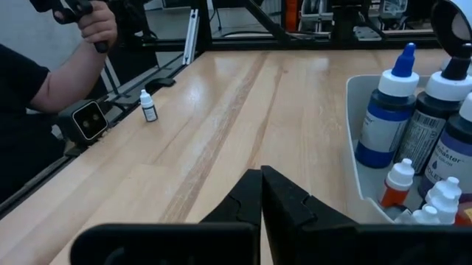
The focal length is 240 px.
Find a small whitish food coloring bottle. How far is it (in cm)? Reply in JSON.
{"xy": [148, 107], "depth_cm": 35.8}
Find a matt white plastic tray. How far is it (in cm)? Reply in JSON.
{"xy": [369, 179], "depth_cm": 23.6}
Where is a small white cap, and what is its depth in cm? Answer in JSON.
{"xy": [395, 87], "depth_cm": 19.8}
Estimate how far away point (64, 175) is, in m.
0.284
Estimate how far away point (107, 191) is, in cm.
25.6
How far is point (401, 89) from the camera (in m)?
0.197
